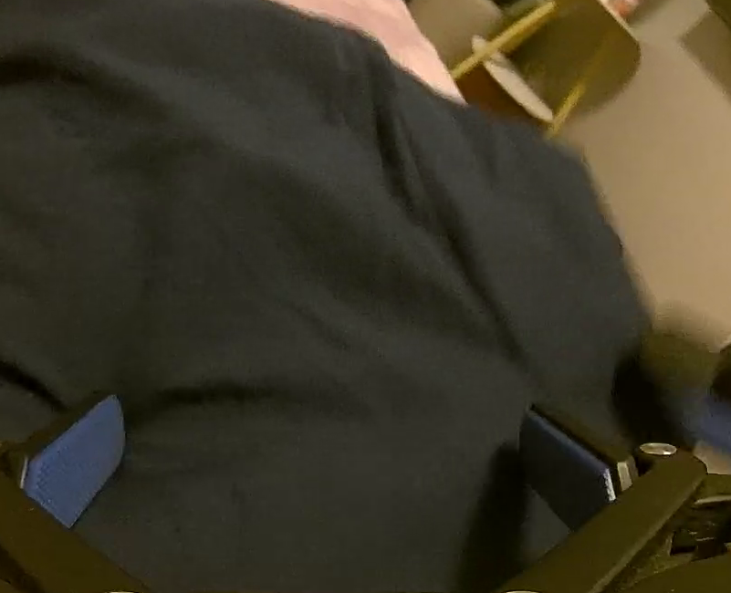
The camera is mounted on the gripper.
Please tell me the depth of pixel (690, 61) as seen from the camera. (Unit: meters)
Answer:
roughly 1.921 meters
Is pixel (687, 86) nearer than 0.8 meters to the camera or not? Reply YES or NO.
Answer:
NO
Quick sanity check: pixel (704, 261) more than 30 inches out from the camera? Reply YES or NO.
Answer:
YES
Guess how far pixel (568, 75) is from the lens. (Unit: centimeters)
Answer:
roughly 219.9 centimeters
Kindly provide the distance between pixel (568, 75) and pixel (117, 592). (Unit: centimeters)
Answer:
roughly 238.9 centimeters
